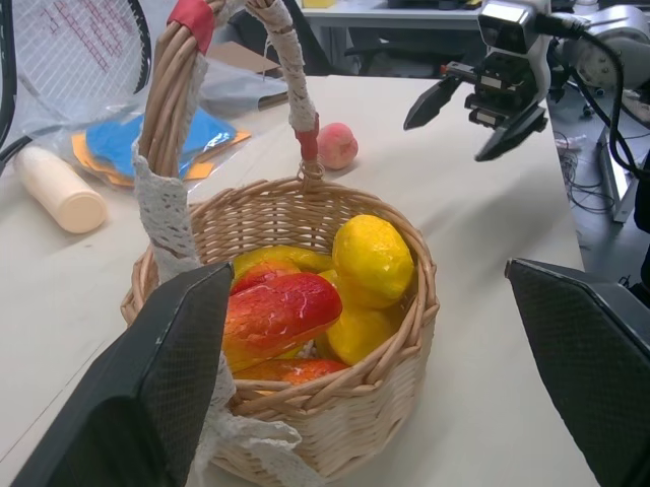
Q: Between the spot at pixel (163, 129) and the mango at pixel (280, 308), which is at greater depth?
A: the mango at pixel (280, 308)
Q: How far away from the viewer does the spot at pixel (343, 246) sit?
A: 27.6 cm
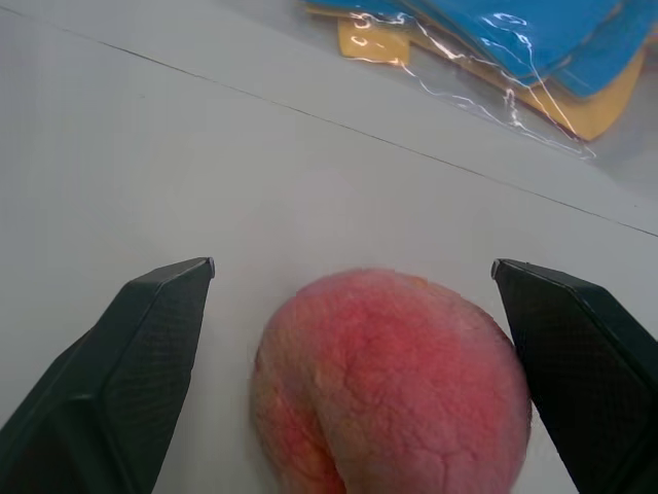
Q: Between the spot at pixel (538, 41) and the pink peach at pixel (391, 381), which is at greater depth?
A: the spot at pixel (538, 41)
Q: How far away from the viewer does the spot at pixel (398, 307) sit?
A: 7.9 cm
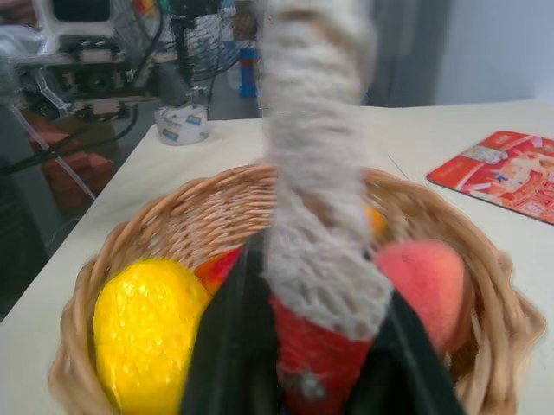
Q: Between the peach at pixel (423, 290) and the spot at pixel (300, 58), which is at greater depth?
A: the peach at pixel (423, 290)
Q: How far away from the viewer does the spot at pixel (387, 280) sit?
A: 6.6 cm
